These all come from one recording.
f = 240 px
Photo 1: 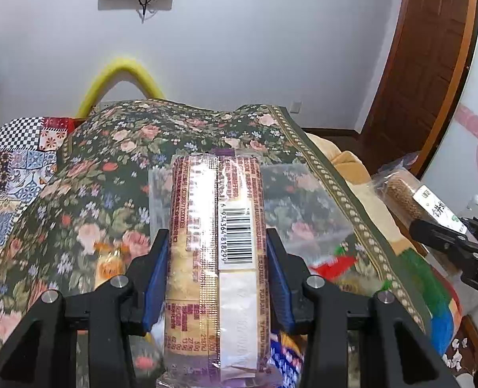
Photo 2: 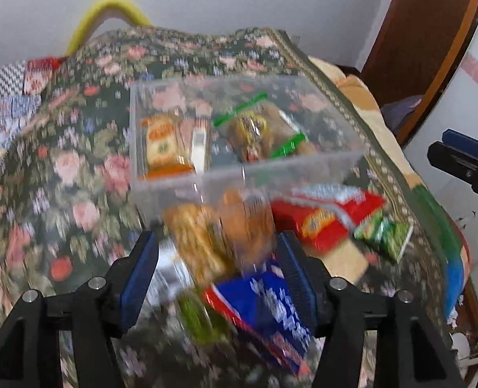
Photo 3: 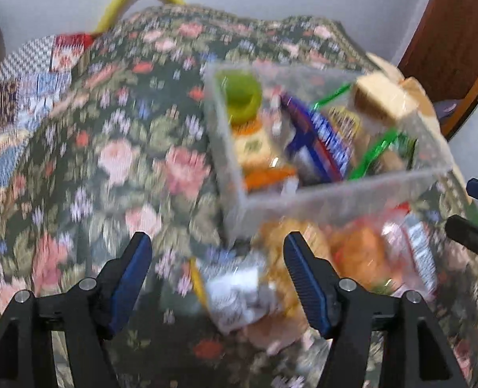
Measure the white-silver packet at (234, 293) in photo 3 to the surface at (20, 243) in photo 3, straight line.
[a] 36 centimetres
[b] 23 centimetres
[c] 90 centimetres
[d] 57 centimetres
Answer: b
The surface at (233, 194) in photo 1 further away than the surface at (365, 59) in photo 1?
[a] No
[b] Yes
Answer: a
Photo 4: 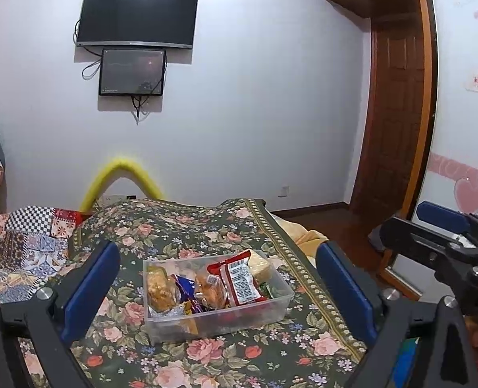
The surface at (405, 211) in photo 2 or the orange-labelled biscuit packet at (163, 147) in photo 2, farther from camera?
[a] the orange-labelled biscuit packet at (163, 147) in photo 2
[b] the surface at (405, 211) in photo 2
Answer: b
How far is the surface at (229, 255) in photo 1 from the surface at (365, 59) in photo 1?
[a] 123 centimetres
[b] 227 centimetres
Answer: b
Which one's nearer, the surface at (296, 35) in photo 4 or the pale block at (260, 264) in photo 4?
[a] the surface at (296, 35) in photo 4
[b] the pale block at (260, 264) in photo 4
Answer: b
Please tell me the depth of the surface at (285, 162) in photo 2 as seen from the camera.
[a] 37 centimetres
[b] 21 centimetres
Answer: b
